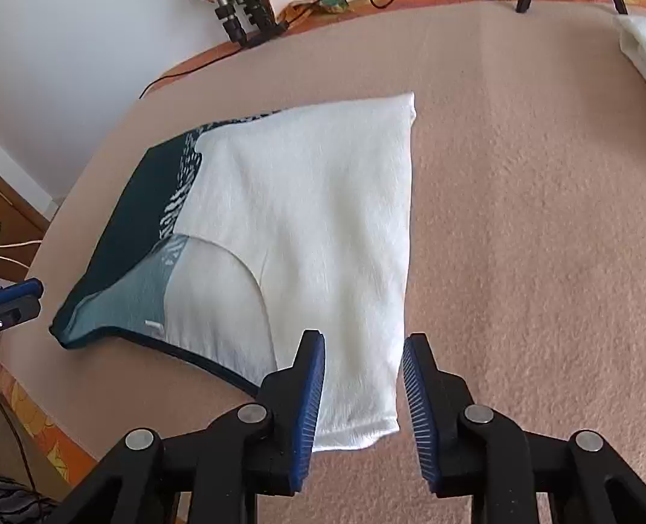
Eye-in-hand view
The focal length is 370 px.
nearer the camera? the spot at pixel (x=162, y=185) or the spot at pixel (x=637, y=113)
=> spot at pixel (x=637, y=113)
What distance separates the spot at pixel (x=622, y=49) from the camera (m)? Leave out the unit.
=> 0.220
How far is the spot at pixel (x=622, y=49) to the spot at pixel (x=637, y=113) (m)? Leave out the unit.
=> 0.103
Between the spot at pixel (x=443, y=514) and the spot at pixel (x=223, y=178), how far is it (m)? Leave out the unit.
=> 0.273
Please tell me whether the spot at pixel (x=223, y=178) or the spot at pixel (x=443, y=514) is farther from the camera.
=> spot at pixel (x=223, y=178)
